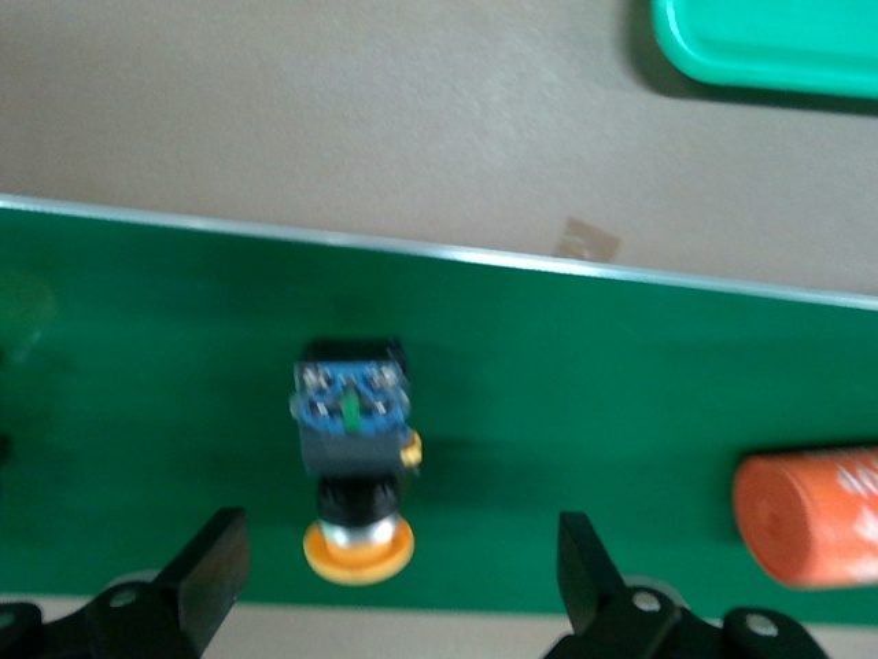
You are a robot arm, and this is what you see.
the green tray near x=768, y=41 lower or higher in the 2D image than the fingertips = higher
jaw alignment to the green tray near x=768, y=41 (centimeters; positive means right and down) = [+15.8, -18.0]
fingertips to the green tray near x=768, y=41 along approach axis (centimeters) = 9.2
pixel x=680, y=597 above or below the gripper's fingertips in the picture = below
